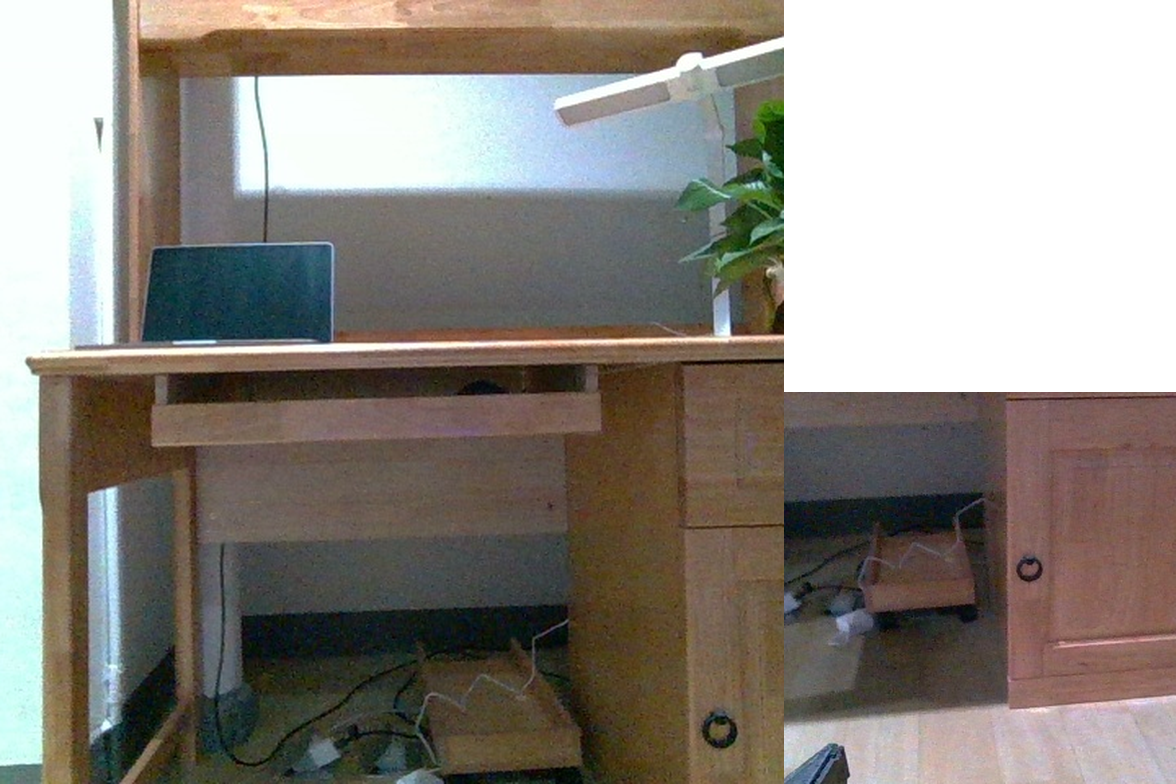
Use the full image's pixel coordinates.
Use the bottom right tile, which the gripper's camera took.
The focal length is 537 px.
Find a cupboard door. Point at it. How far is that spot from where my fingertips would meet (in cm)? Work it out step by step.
Where the fingertips would meet: at (1058, 765), depth ≈ 10.0 cm
Cupboard door: at (1130, 533), depth ≈ 86.4 cm
Forward = object depth − fingertip depth = 86.4 − 10.0 = 76.4 cm
Right of the fingertips ≈ 17.7 cm
Down from the fingertips ≈ -20.3 cm
Distance = √(forward² + right² + down²) = √(76.4² + 17.7² + (-20.3)²) = 81.0 cm
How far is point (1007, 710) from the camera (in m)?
1.00
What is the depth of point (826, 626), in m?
1.28
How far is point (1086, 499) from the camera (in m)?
0.83
